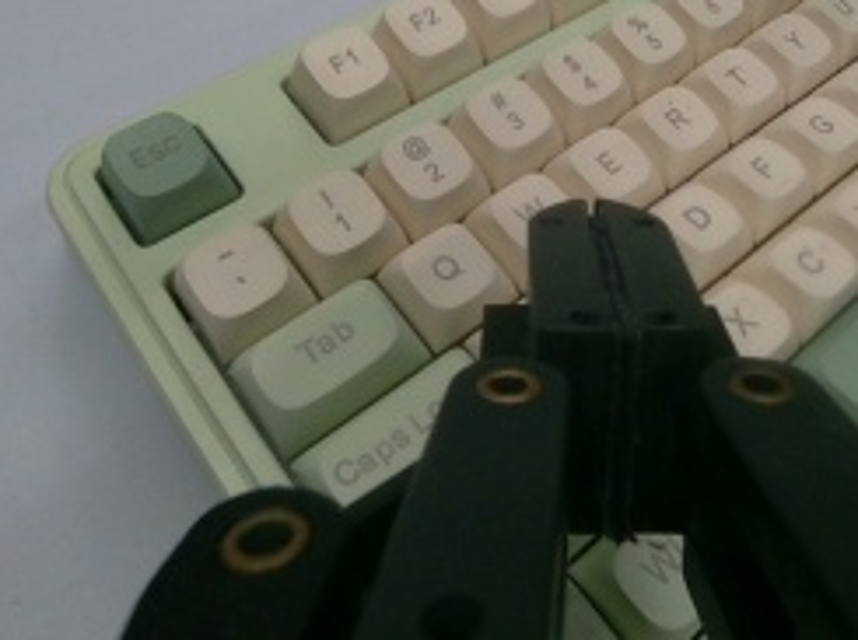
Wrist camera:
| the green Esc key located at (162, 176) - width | 1.7 centimeters. |
